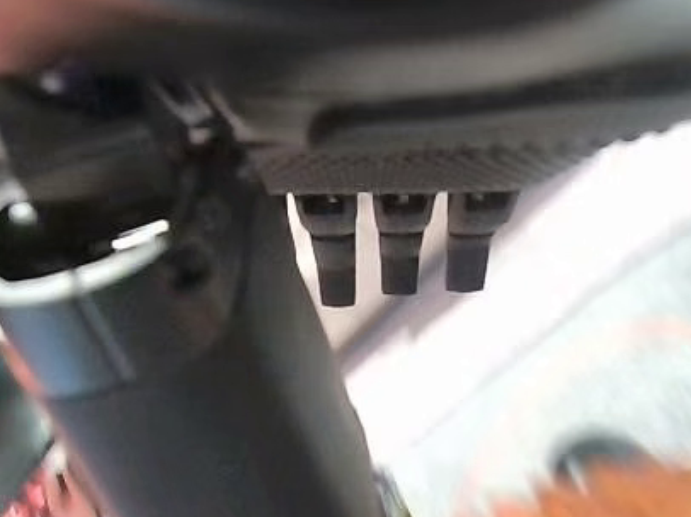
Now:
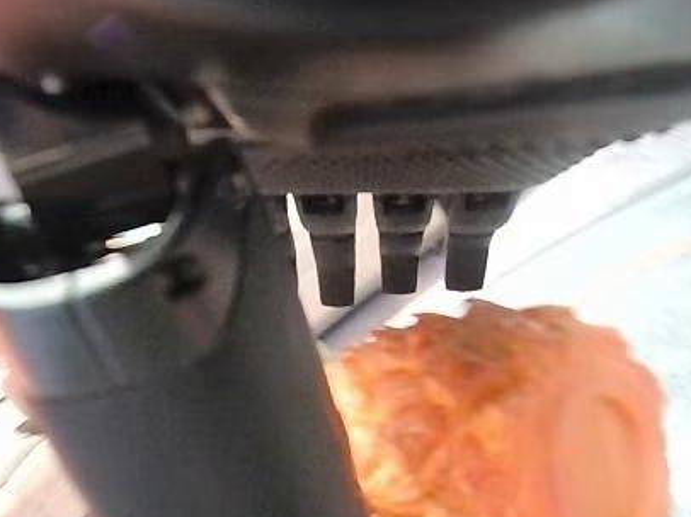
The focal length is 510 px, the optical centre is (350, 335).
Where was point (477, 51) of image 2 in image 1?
on the gripper
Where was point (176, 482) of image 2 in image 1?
on the gripper
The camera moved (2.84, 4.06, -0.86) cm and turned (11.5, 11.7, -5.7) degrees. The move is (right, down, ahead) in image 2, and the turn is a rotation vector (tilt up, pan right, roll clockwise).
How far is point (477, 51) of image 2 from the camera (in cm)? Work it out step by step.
In image 1: it moves with the camera, so can't triangulate
Depth ≈ 4.4 cm
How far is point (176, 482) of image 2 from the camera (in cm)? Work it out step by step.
In image 1: it moves with the camera, so can't triangulate
Depth ≈ 6.0 cm
